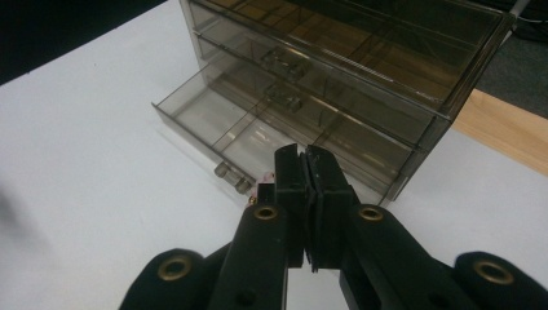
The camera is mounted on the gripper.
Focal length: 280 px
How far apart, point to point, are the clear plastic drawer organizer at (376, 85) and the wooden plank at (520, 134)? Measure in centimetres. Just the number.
23.2
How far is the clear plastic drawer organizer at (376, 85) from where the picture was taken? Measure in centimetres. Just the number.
16.9
